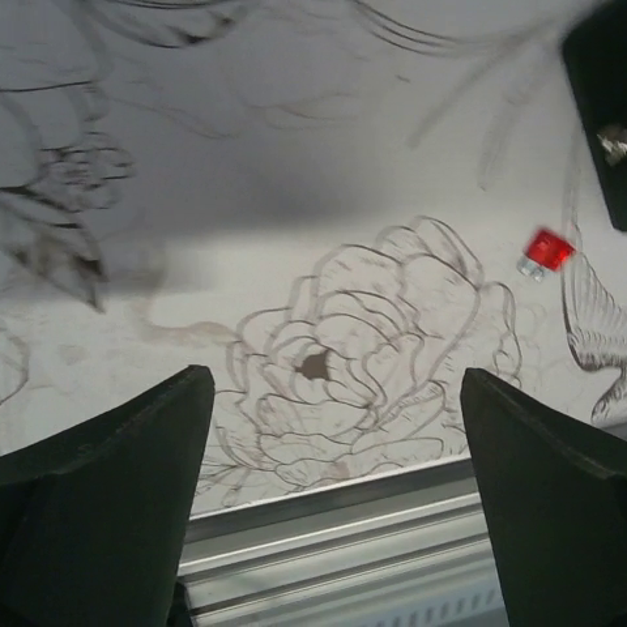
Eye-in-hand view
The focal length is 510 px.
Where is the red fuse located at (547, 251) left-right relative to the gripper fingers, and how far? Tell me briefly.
For the red fuse located at (547, 251): 89 mm right.
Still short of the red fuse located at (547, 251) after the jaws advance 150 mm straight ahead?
No
